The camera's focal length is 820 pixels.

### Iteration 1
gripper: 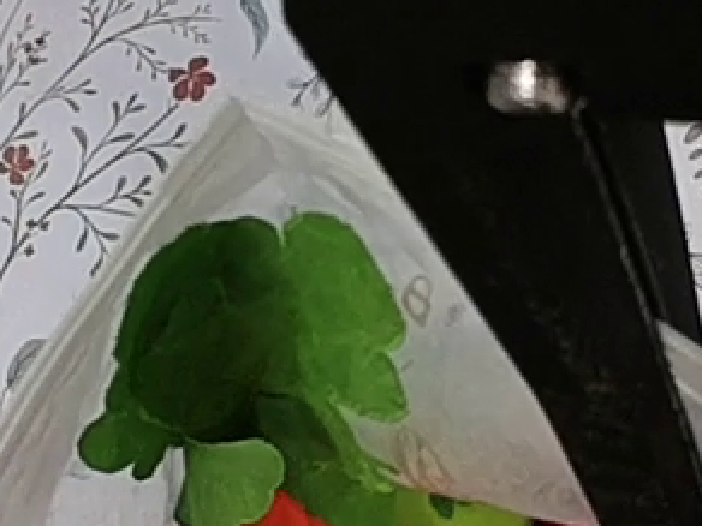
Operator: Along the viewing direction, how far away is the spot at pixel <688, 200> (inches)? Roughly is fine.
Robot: roughly 13 inches

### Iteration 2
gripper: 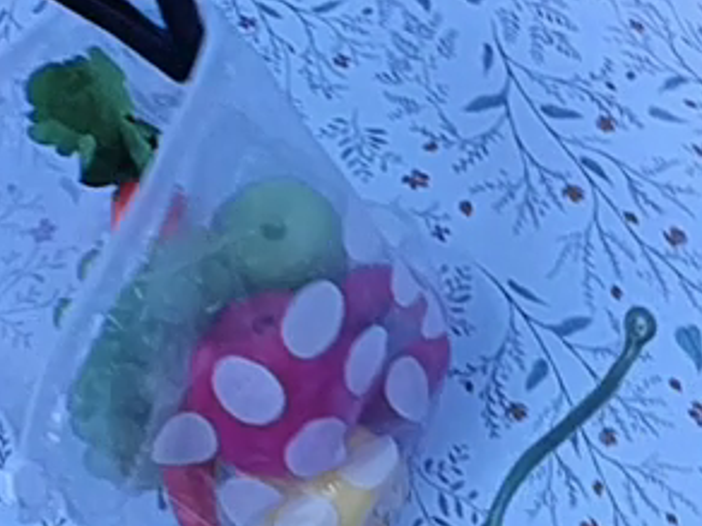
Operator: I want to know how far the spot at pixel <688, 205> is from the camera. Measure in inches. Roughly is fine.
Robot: roughly 21 inches
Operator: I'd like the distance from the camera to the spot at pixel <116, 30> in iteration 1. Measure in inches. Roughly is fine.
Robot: roughly 13 inches
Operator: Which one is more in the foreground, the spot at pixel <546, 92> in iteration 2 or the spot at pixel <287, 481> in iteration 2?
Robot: the spot at pixel <287, 481> in iteration 2

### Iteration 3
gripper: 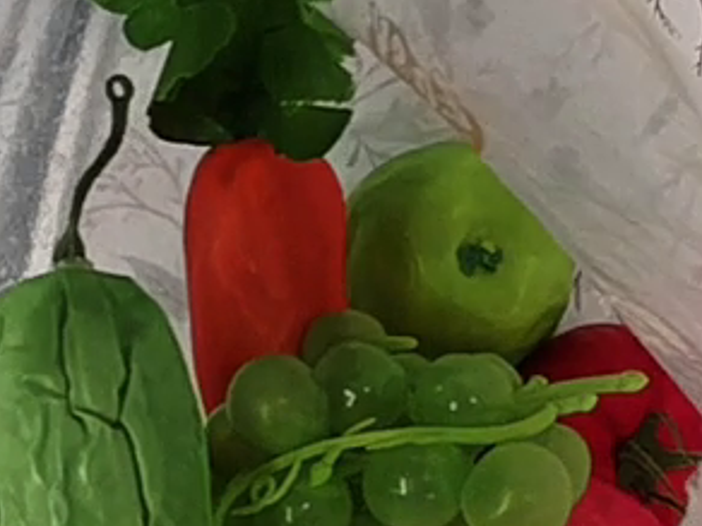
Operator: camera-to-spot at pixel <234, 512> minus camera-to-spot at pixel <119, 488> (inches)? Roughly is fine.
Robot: roughly 1 inch
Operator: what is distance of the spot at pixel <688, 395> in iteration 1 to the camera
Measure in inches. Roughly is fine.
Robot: roughly 3 inches
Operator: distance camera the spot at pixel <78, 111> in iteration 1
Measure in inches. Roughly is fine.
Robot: roughly 12 inches
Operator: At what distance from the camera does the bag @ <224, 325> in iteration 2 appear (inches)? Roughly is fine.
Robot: roughly 11 inches
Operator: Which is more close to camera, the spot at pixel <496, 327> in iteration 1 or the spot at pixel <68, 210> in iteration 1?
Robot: the spot at pixel <496, 327> in iteration 1
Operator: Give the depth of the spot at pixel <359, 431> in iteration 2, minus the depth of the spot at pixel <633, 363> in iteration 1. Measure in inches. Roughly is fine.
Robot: 11 inches
